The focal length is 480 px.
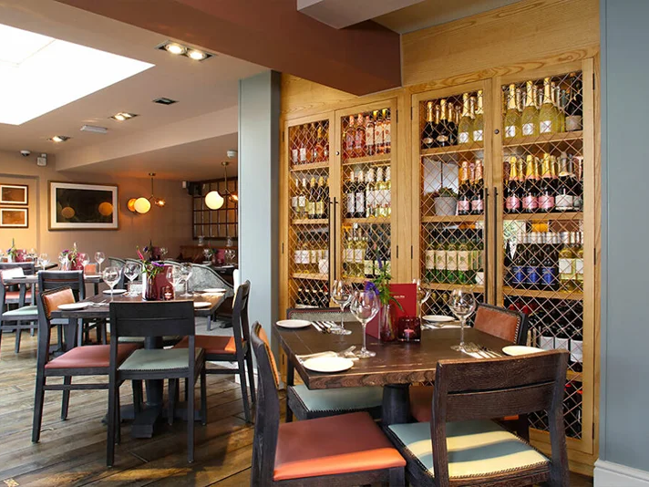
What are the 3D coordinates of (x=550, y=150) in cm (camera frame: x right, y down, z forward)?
(135, -56, 283)

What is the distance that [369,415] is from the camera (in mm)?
2050

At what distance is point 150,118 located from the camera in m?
5.97

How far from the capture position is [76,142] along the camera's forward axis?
25.4 ft

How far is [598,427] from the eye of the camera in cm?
257

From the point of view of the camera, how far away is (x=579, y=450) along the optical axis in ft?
8.70

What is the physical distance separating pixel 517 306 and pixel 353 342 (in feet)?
4.34

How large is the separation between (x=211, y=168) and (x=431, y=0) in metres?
6.47

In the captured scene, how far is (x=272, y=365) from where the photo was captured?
1.67 meters

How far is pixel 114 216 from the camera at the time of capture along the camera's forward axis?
32.3ft

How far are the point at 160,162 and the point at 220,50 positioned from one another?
574 cm

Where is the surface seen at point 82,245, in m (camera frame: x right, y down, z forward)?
(-4.69, 0.04, 9.36)

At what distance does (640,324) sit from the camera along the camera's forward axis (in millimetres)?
2348

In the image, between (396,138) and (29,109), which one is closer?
(396,138)

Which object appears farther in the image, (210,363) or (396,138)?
(210,363)

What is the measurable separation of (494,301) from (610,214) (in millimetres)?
852

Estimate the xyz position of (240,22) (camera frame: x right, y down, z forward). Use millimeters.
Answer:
(-432, -1134, 2461)

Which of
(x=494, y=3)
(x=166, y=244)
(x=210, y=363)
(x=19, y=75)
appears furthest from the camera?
(x=166, y=244)

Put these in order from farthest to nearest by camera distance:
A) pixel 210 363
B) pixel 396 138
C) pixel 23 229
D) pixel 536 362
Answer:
pixel 23 229
pixel 210 363
pixel 396 138
pixel 536 362

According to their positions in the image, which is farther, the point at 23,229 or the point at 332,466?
the point at 23,229

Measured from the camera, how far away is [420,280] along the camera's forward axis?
3.37 m

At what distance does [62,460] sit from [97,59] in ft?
11.9

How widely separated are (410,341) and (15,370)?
440 centimetres
